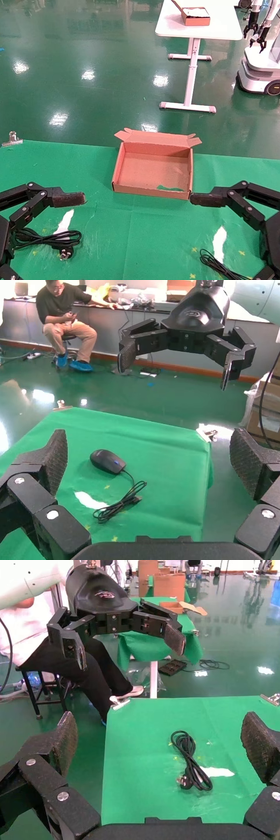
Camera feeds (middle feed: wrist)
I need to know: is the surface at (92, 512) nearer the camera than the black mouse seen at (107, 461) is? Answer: yes
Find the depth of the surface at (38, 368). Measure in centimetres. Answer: I'd estimate 319.7 centimetres.
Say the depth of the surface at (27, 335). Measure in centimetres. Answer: 372.2 centimetres.
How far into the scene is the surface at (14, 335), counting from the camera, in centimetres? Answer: It's roughly 380.2 centimetres from the lens.
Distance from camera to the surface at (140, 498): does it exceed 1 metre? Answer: no
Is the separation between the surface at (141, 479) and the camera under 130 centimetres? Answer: yes
